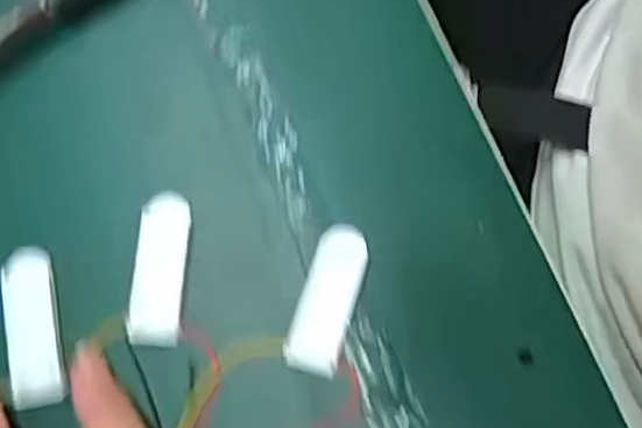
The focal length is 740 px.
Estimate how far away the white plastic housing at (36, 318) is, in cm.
30.7
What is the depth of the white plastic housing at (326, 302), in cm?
30.7
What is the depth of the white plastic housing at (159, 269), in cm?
30.8
